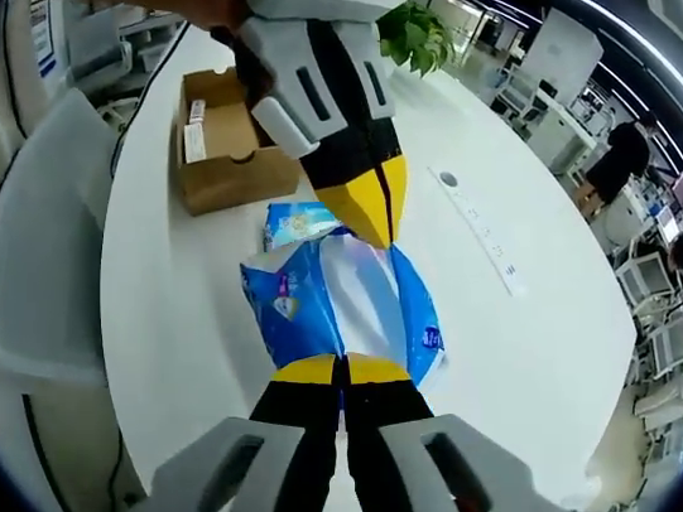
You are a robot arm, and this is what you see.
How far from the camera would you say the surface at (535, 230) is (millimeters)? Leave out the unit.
479
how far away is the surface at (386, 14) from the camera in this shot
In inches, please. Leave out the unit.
17.7
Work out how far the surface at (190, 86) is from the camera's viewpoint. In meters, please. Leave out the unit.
0.370
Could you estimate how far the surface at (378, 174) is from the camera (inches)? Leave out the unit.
5.1
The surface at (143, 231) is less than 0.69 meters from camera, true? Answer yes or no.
yes
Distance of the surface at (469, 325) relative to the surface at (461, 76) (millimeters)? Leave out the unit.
4806
